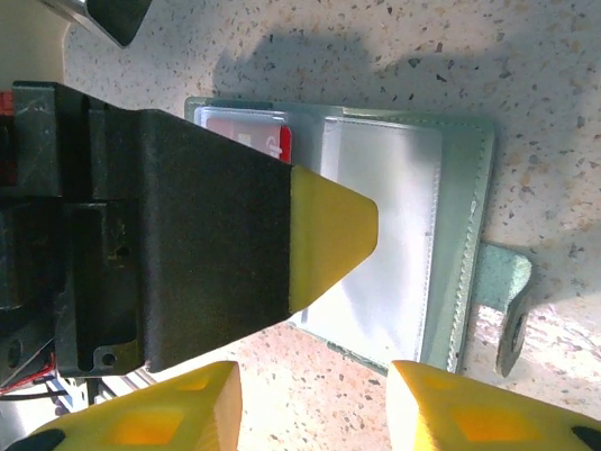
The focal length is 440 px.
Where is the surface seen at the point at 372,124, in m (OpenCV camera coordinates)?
(0.026, -0.037, 0.160)

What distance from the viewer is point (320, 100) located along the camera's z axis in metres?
0.182

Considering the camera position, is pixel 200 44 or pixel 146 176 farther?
pixel 200 44

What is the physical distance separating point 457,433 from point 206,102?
0.197 metres

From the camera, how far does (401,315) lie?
170mm

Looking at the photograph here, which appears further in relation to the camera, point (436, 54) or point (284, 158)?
point (284, 158)

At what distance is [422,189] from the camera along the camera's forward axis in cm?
15.0

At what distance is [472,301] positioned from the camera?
153 mm

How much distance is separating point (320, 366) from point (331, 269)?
11.5 centimetres

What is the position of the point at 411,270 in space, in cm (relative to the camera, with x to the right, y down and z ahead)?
(4.1, 1.7, 16.2)

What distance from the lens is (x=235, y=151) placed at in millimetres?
96

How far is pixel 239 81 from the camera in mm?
212

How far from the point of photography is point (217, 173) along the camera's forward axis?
96 millimetres

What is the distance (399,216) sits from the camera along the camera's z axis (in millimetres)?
160

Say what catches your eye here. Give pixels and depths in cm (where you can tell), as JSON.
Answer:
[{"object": "credit card", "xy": [266, 131], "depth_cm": 18.8}, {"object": "card holder", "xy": [384, 237]}]

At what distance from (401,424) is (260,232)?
1.91 inches

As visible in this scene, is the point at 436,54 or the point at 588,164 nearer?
the point at 588,164

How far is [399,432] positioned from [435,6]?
0.427 feet
